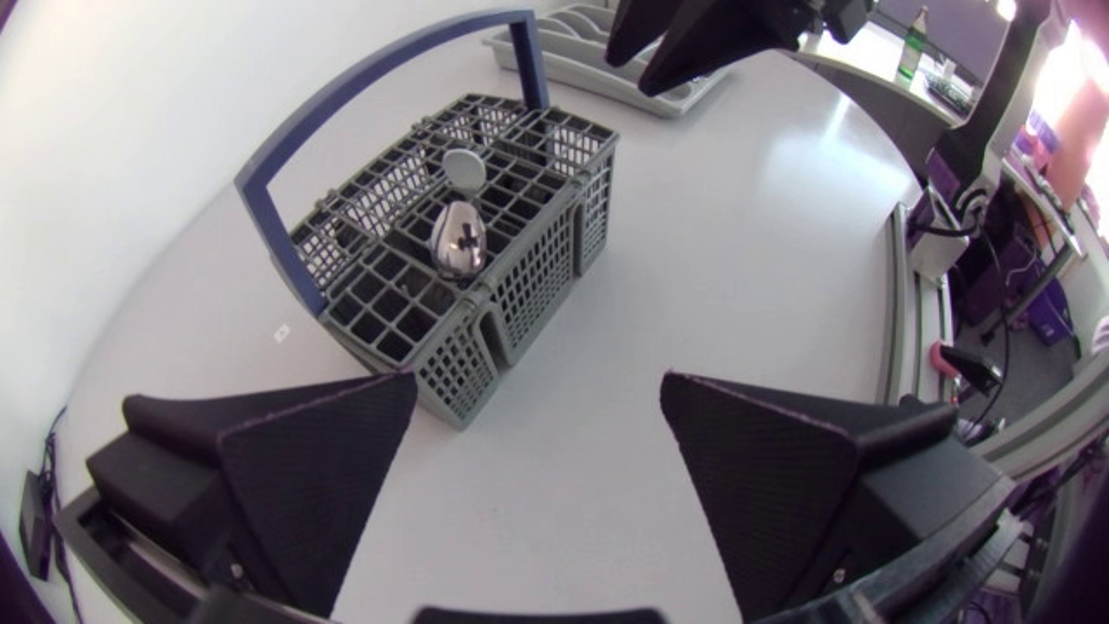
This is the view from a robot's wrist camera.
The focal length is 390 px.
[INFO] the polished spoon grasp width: 2.8 centimeters.
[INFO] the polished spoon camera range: 18.8 centimeters.
